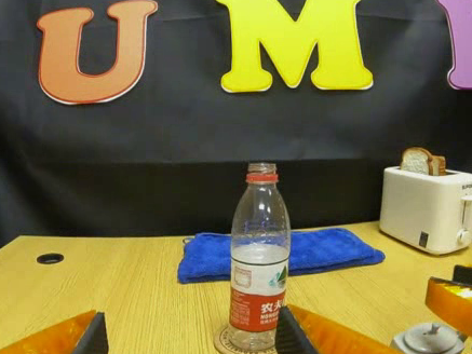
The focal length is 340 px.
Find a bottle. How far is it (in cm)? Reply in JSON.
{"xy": [263, 217], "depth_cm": 29.6}
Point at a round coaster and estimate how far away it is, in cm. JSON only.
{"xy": [228, 349], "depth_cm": 30.8}
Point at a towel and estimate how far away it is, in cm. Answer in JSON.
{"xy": [324, 249], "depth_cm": 52.5}
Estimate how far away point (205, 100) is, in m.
0.683
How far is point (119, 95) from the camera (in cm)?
68.5
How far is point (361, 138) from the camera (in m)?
0.681
